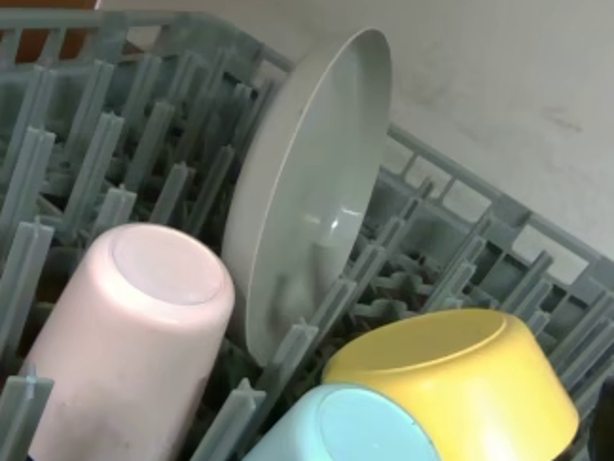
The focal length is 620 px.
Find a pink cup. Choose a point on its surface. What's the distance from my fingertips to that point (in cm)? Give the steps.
Where the fingertips would meet: pixel (290, 420), depth ≈ 9.5 cm
Pink cup: pixel (126, 350), depth ≈ 21.3 cm
Forward = object depth - fingertip depth = 21.3 - 9.5 = 11.8 cm
Right of the fingertips ≈ -5.8 cm
Down from the fingertips ≈ 1.8 cm
Straight-line distance = √(forward² + right² + down²) = √(11.8² + (-5.8)² + 1.8²) = 13.3 cm
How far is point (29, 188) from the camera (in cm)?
31.0
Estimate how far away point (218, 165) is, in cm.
41.2
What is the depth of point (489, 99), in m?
0.586
